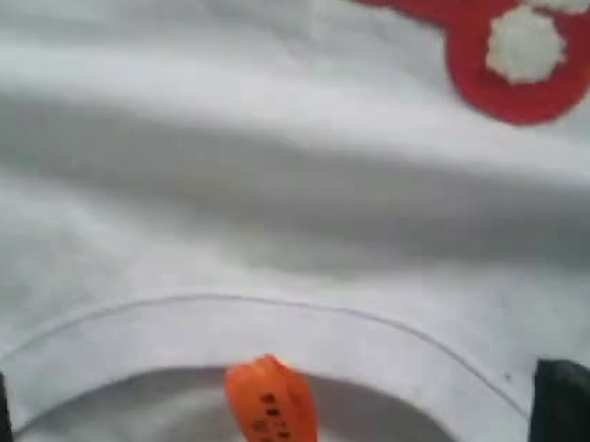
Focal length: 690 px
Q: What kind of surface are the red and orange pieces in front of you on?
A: They are on a whitish, cloth-like surface.
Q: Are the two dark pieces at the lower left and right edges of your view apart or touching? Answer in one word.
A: Apart
Q: camera to the point at (472, 326) distance pls
No need to be exact. Answer in a sentence.
A: The camera sees the point at (472, 326) at a depth of 19cm.
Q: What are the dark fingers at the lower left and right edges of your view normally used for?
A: Gripping objects
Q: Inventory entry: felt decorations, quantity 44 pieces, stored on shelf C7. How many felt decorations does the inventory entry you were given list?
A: 44 pieces
Q: how far away is the point at (290, 133) from the camera in this shot
No need to be exact. Answer in a sentence.
A: In this image, the depth of the point at (290, 133) is roughly 18cm.
